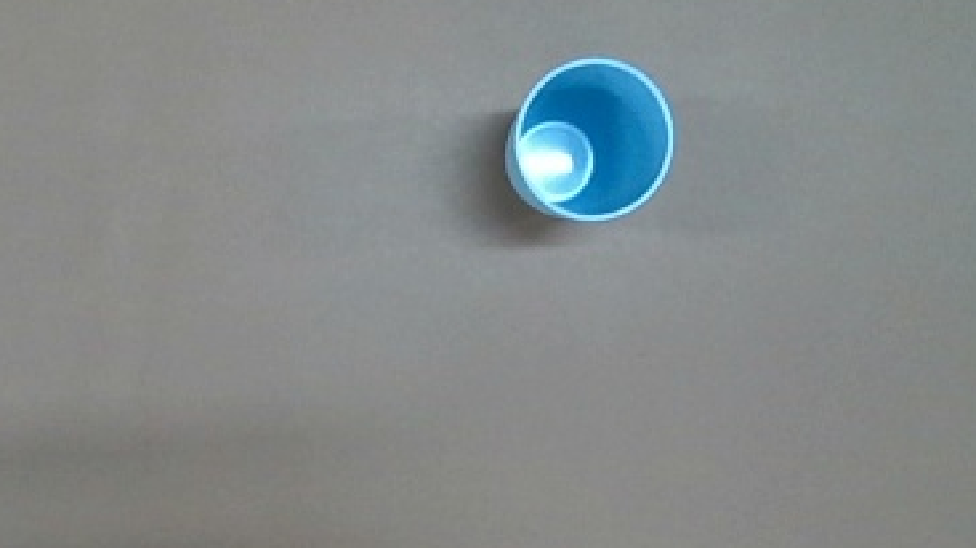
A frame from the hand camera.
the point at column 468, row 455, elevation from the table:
0.0 cm.
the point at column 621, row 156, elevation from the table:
3.0 cm.
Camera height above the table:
62.4 cm.
